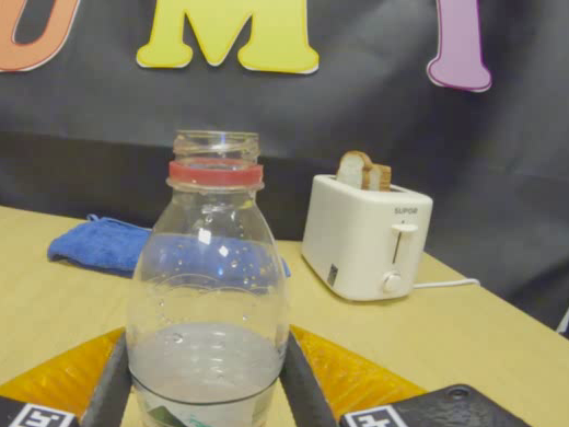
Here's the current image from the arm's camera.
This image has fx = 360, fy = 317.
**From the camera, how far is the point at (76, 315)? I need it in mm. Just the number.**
321

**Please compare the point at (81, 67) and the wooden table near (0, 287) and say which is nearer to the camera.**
wooden table near (0, 287)

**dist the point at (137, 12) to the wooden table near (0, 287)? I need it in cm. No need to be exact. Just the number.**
65

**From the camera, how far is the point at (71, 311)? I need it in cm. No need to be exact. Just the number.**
33

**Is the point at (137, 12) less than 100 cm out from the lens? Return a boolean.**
true

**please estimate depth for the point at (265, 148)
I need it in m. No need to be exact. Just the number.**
0.64

